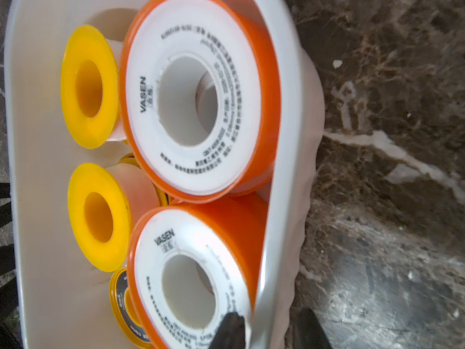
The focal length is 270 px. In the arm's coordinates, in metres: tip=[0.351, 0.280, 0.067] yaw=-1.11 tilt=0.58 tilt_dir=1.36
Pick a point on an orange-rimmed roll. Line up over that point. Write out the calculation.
Orange-rimmed roll: at (220, 153)
Where the gripper would land: (270, 324)
Error right in the picture: about -0.021 m
Error up in the picture: about 0.056 m
Picture right, in the arm's axes = (cos(yaw), sin(yaw)) = (cos(-1.11), sin(-1.11)) = (0.445, -0.896)
Picture up, in the arm's axes = (-sin(yaw), cos(yaw)) = (0.896, 0.445)
Move = error right * picture right + error up * picture up = -0.021 * (0.445, -0.896) + 0.056 * (0.896, 0.445) = (0.041, 0.044) m
Target = tip + move = (0.351, 0.280) + (0.041, 0.044) = (0.392, 0.324) m
Length of the move = sqrt(0.041^2 + 0.044^2) = 0.060 m
Lined up to begin with (within 0.02 m)? 0.060 >= 0.02, so no
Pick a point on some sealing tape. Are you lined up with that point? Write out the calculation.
Sealing tape: at (92, 54)
Where the gripper would land: (270, 324)
Error right in the picture: about -0.102 m
Error up in the picture: about 0.099 m
Picture right, in the arm's axes = (cos(yaw), sin(yaw)) = (cos(-1.11), sin(-1.11)) = (0.445, -0.896)
Picture up, in the arm's axes = (-sin(yaw), cos(yaw)) = (0.896, 0.445)
Move = error right * picture right + error up * picture up = -0.102 * (0.445, -0.896) + 0.099 * (0.896, 0.445) = (0.043, 0.135) m
Target = tip + move = (0.351, 0.280) + (0.043, 0.135) = (0.394, 0.415) m
Length of the move = sqrt(0.043^2 + 0.135^2) = 0.142 m
Lined up (within 0.02 m)? 0.142 >= 0.02, so no
